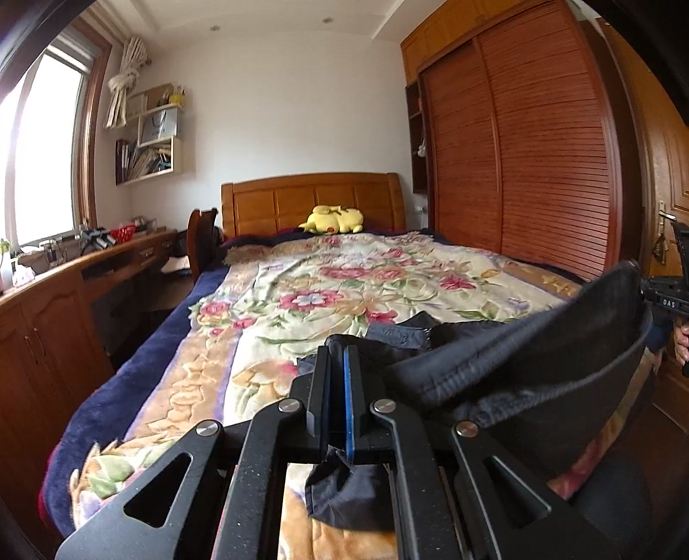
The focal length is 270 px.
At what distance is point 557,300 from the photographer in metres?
0.619

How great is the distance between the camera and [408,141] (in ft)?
6.480

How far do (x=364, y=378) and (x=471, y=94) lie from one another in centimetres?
177.1

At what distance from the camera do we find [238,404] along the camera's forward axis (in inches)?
15.22

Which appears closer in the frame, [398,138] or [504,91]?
[504,91]

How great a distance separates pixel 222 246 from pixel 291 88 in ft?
4.473

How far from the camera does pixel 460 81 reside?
45.01 inches

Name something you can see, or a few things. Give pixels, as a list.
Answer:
- black jacket (538, 344)

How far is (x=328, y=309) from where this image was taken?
755 millimetres

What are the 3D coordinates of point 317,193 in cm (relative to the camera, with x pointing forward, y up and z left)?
(191.1, 72.3, 15.2)

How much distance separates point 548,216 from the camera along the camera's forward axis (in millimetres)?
912

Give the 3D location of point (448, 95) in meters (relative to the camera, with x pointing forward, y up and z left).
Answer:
(1.318, 1.308, -0.744)

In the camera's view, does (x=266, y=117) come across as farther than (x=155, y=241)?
Yes

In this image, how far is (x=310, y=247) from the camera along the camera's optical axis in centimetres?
161.9

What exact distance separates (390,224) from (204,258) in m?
1.441

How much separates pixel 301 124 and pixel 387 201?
0.931 meters

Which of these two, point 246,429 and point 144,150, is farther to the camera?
point 144,150

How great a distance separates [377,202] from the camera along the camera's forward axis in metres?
2.031
